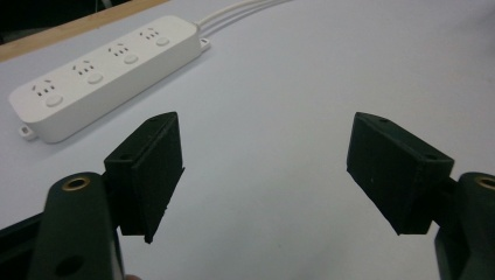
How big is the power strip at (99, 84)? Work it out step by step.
Actual span ≈ 19.6 cm
Opposite edges: (23, 122), (199, 36)
Span in the image = √((199 − 23)² + (122 − 36)²) = 196 px
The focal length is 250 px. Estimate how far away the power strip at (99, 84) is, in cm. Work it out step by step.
Depth = focal length × actual span ÷ span in the image = 250 × 19.6 ÷ 196 = 25.0 cm
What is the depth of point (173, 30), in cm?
30.2
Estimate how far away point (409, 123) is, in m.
0.24
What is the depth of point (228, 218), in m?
0.20
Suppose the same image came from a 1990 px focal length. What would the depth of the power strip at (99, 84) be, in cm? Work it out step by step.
Depth = focal length × actual span ÷ span in the image = 1990 × 19.6 ÷ 196 = 199.0 cm
